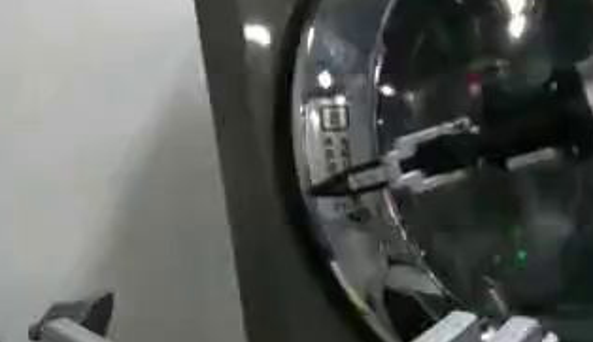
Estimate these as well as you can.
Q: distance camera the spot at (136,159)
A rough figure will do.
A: 4 feet
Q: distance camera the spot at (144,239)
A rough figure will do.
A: 4 feet
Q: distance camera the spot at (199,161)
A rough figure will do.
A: 4 feet
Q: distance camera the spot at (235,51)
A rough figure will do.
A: 2 feet
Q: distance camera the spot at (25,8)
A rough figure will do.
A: 4 feet
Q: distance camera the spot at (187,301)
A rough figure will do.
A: 4 feet
